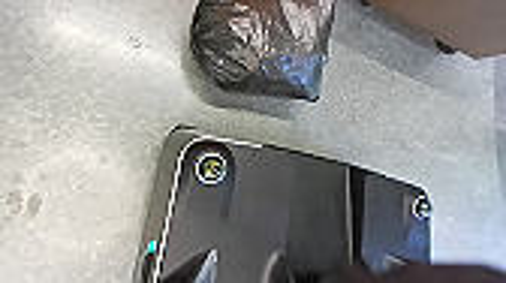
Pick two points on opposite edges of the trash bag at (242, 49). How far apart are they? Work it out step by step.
Real span ≈ 32.2 cm
Endpoints: (194, 49), (326, 49)
Span in the image = 326 − 194 = 132 px
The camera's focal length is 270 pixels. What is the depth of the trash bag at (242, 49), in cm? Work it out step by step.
Distance = focal length × real span ÷ span in the image = 270 × 32.2 ÷ 132 = 65.9 cm
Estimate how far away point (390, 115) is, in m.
1.074
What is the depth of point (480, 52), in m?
1.052
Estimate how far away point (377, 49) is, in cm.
104.9
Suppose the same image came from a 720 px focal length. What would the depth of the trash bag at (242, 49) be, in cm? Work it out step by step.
Distance = focal length × real span ÷ span in the image = 720 × 32.2 ÷ 132 = 175.6 cm
